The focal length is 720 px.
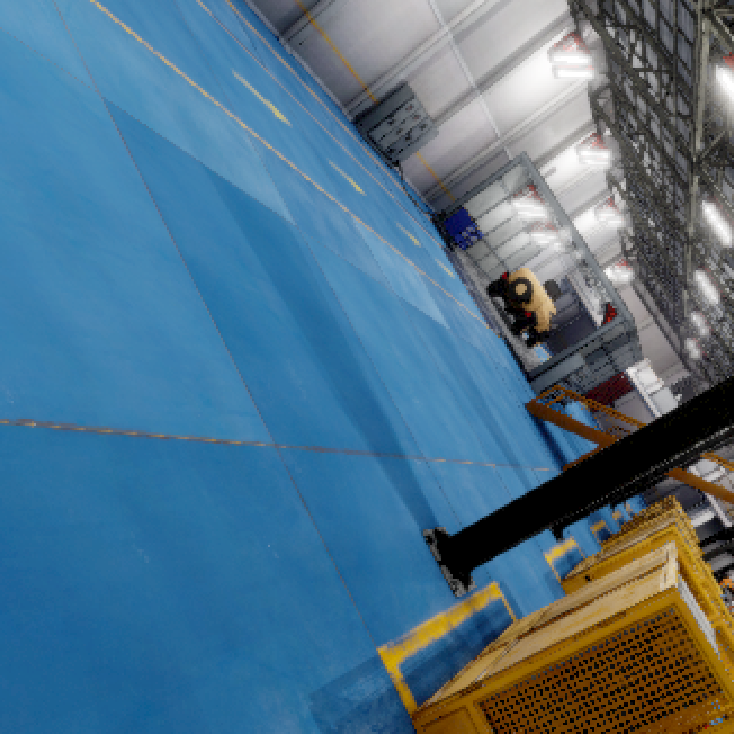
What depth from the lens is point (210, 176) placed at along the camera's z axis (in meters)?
8.98

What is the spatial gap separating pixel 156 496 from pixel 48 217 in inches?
88.6

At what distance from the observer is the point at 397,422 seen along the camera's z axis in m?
9.69

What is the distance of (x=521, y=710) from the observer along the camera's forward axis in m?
5.12

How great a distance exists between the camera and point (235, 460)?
5.47 m

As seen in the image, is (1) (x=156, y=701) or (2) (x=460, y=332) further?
(2) (x=460, y=332)

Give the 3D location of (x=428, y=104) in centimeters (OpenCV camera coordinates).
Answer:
(230, -915, 2690)

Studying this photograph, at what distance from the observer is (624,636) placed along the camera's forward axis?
485 centimetres

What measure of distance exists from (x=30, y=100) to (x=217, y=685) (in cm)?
487

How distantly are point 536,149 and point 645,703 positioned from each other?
103ft

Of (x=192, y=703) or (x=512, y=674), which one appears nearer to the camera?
(x=192, y=703)

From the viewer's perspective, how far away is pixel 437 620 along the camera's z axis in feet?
22.7

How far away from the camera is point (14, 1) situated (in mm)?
7098

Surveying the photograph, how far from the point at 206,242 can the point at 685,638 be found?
18.8ft

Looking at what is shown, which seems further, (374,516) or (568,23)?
(568,23)

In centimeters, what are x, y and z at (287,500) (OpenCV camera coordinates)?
(-63, 111, 577)

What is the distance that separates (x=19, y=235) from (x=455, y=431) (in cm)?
864

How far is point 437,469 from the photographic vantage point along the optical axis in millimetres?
10045

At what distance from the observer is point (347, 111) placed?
81.6 feet

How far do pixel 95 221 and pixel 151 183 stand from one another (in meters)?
1.57

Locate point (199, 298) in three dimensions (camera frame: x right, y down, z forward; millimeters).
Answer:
(-1488, -570, 6661)

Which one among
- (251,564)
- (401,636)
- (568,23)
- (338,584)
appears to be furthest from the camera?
(568,23)

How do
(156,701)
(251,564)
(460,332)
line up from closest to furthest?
(156,701), (251,564), (460,332)
